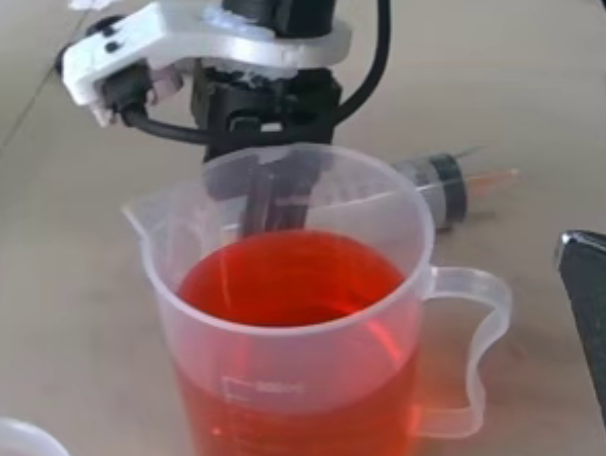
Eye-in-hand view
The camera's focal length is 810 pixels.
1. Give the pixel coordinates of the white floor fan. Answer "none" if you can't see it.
none
